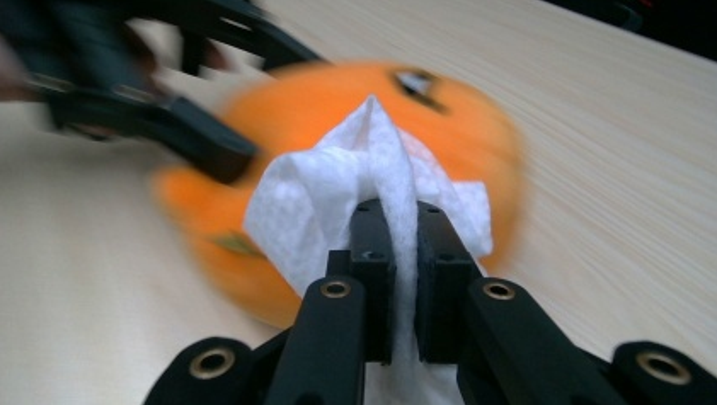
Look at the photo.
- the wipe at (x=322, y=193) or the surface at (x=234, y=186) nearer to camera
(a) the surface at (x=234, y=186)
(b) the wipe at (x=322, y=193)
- (b) the wipe at (x=322, y=193)
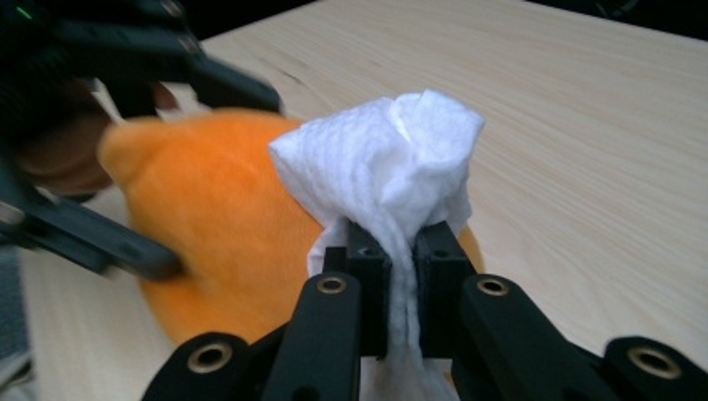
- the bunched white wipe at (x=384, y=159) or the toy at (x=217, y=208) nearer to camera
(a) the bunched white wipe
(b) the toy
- (a) the bunched white wipe
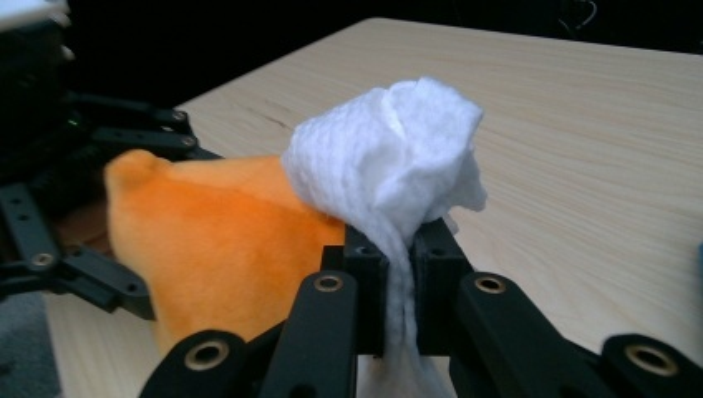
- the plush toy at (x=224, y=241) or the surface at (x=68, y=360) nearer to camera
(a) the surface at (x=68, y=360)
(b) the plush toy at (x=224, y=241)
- (b) the plush toy at (x=224, y=241)
